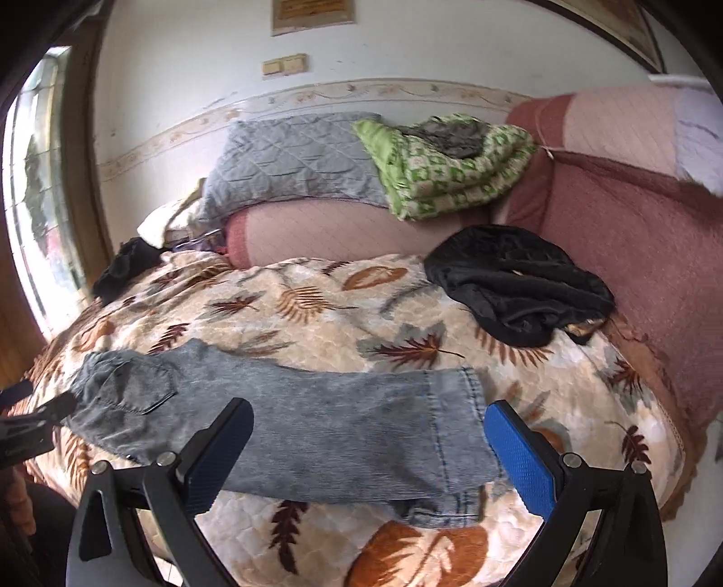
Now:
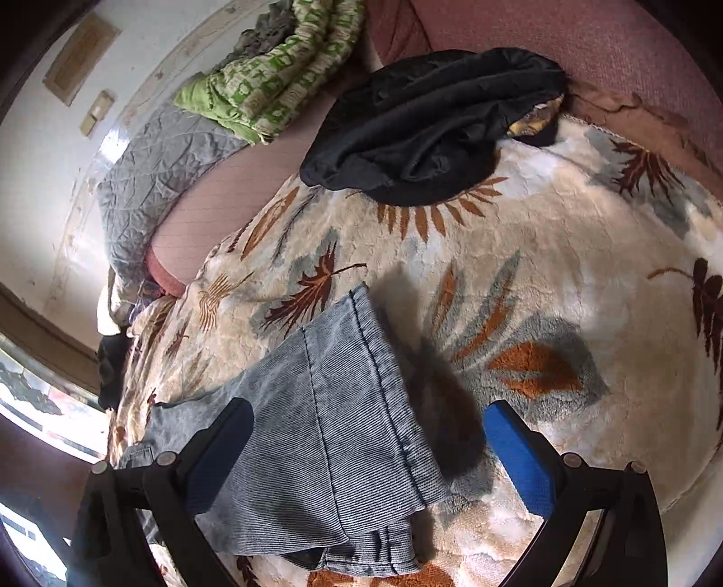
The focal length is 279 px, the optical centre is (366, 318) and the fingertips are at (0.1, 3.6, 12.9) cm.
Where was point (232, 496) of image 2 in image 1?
[331, 453]
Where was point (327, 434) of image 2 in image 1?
[440, 434]
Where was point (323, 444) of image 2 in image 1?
[436, 438]
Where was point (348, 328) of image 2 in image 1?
[463, 385]
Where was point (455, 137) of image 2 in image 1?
[540, 317]
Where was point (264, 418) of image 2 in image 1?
[388, 409]
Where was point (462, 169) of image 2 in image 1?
[535, 336]
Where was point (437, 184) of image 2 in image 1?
[518, 337]
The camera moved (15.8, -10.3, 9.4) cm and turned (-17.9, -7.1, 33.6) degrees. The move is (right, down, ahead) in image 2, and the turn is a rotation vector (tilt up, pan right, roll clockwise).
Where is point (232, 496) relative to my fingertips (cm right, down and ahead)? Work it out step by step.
Match in image 1: (331, 453)
Lens distortion: too large to triangulate
Estimated depth ≈ 17.0 cm
Right of the camera ≈ -10.7 cm
Down from the camera ≈ 14.2 cm
From the fingertips = (right, down, depth) - fingertips = (-10.7, 14.2, 17.0) - (0.1, 3.6, 12.9) = (-10.8, 10.6, 4.1) cm
Between the fingers? no
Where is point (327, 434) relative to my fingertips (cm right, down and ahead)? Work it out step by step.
Match in image 1: (440, 434)
Lens distortion: too large to triangulate
Estimated depth ≈ 16.2 cm
Right of the camera ≈ -2.4 cm
Down from the camera ≈ 7.2 cm
From the fingertips = (right, down, depth) - fingertips = (-2.4, 7.2, 16.2) - (0.1, 3.6, 12.9) = (-2.5, 3.6, 3.3) cm
Between the fingers? no
